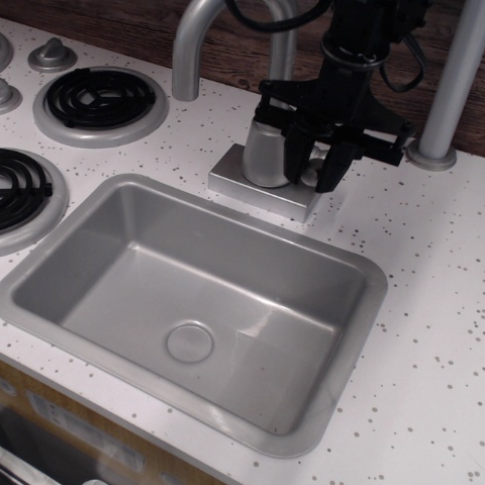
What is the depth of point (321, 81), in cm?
37.2
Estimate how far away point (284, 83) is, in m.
0.406
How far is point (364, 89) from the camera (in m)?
0.365
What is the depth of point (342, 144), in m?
0.405
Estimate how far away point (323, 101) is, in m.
0.381
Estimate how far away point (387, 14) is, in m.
0.333
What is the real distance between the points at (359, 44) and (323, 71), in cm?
2.8
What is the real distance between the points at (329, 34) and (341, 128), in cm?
7.0
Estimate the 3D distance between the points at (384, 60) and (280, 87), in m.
0.072
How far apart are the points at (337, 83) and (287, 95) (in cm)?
3.8
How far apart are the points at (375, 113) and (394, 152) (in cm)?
2.8
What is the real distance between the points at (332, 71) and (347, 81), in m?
0.010
